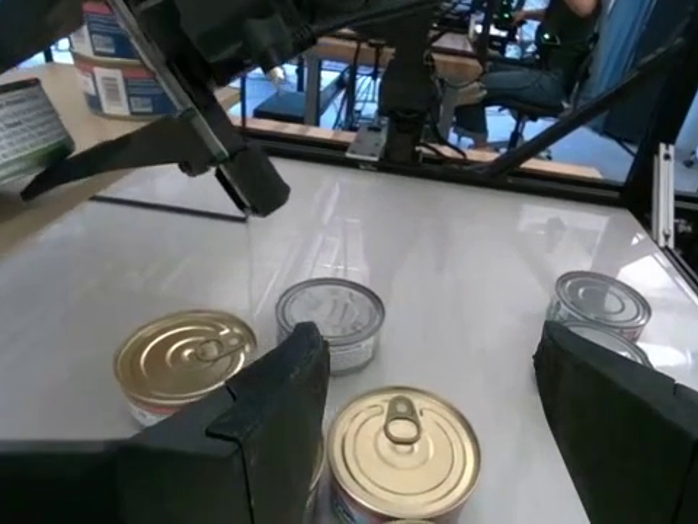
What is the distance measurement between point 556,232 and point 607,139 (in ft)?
10.581

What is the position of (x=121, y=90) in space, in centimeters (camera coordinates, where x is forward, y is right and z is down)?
(35.7, -16.5, -12.4)

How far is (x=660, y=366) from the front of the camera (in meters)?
0.394

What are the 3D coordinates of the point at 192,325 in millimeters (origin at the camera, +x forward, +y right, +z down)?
(333, -107, 44)

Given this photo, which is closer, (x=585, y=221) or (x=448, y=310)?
(x=448, y=310)

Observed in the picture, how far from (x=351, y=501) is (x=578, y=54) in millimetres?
2349

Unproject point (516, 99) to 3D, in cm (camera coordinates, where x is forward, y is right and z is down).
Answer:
(216.6, 79.4, -76.5)

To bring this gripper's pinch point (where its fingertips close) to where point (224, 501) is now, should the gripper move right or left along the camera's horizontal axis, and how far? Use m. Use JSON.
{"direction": "left", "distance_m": 0.034}

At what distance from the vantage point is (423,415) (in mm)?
279

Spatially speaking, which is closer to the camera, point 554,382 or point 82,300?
point 554,382

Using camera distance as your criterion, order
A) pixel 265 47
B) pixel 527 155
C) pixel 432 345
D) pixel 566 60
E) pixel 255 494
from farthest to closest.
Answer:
pixel 566 60
pixel 527 155
pixel 432 345
pixel 265 47
pixel 255 494

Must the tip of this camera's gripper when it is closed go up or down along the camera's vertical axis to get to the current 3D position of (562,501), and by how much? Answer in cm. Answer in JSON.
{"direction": "down", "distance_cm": 13.0}

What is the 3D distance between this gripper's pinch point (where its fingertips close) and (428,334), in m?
0.310

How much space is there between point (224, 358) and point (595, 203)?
2.029 feet

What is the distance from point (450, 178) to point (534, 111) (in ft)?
5.810

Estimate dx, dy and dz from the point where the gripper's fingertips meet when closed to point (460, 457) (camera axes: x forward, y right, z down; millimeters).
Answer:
(147, 43, 88)

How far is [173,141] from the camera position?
225 millimetres

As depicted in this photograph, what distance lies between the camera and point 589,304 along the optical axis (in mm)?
405

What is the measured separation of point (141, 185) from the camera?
2.037 ft

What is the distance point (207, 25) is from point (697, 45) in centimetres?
64.4

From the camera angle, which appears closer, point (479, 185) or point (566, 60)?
point (479, 185)

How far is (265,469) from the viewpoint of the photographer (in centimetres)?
6.8

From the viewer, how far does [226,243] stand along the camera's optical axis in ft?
1.689

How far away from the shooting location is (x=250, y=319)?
1.350ft

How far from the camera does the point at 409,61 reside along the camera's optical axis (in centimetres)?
62.2

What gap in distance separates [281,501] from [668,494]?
5.6 centimetres

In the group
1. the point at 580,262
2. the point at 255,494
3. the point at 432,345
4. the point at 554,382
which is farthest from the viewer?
the point at 580,262
